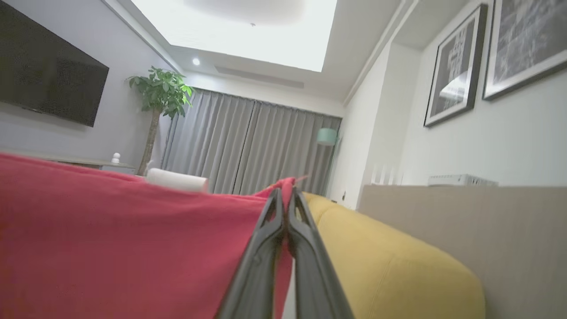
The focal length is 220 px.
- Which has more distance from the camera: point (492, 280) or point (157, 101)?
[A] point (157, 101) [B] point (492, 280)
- [A] point (157, 101)
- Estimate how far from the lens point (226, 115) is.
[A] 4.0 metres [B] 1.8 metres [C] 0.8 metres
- [A] 4.0 metres
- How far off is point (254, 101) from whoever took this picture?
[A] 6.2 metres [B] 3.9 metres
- [B] 3.9 metres
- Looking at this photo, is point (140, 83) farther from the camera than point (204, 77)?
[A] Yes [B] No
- [B] No
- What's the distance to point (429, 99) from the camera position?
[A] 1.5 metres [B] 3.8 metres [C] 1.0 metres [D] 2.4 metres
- [A] 1.5 metres
